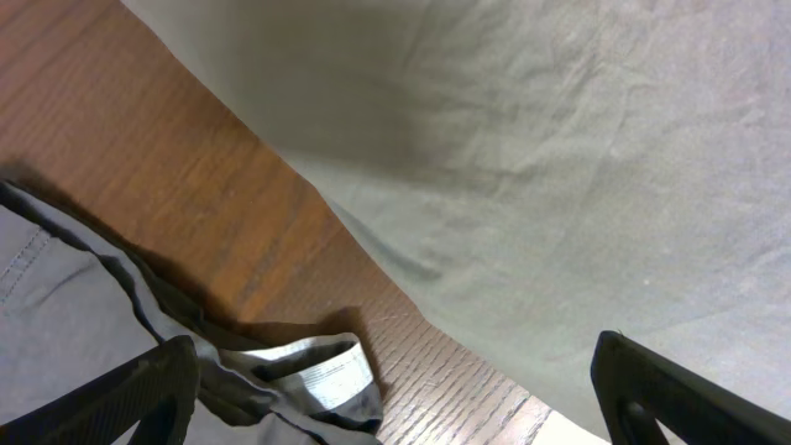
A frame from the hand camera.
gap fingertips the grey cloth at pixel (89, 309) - 0.24m.
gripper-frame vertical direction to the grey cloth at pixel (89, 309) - Down.
